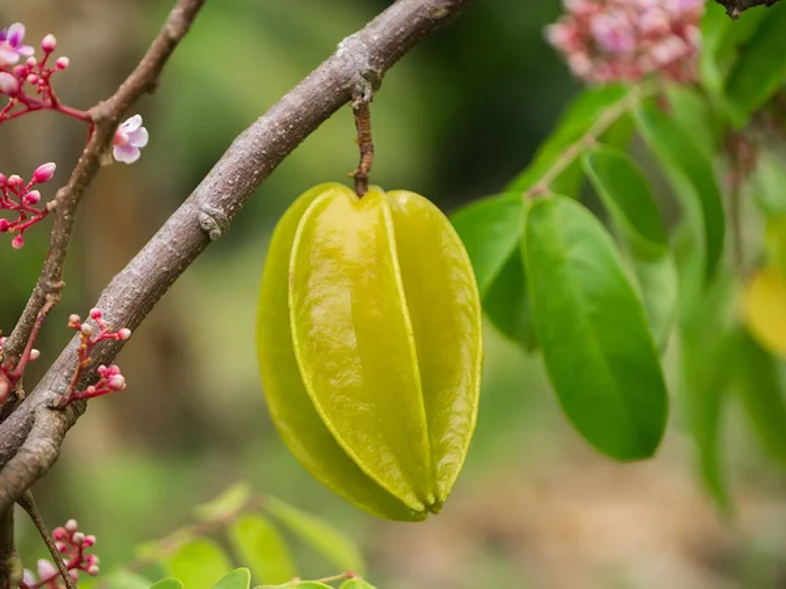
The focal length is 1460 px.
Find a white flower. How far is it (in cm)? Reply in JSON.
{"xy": [130, 140], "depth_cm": 34.5}
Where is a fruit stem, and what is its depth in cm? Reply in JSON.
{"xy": [363, 143], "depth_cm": 37.5}
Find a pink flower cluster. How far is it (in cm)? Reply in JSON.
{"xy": [84, 357], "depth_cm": 33.3}
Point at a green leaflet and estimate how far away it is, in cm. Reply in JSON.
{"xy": [594, 330], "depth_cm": 43.5}
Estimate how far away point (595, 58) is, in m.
0.632
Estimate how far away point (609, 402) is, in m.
0.434
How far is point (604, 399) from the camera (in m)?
0.434
